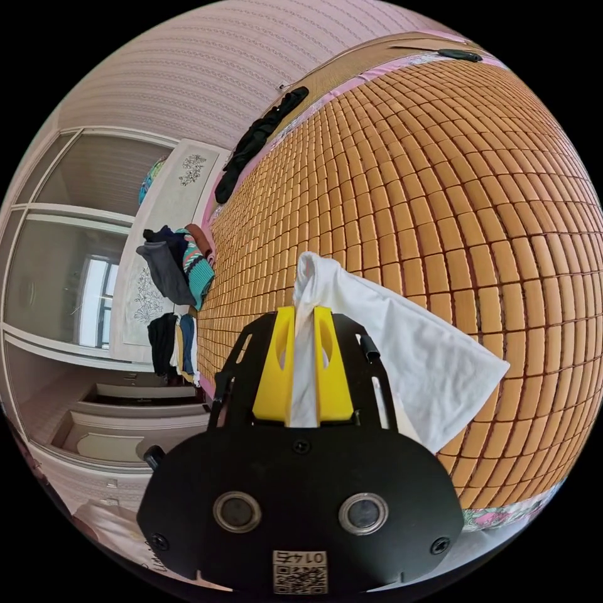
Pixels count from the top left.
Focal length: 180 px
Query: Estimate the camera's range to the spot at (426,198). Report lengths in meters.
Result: 0.144 meters from the camera.
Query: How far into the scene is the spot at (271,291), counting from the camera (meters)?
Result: I'd say 0.320 meters.
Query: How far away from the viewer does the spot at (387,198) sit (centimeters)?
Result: Estimated at 17.8 centimeters.
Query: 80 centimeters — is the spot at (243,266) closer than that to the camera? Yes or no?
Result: yes
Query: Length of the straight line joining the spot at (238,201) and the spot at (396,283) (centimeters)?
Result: Roughly 66.9 centimeters.
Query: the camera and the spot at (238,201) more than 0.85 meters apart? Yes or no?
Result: no
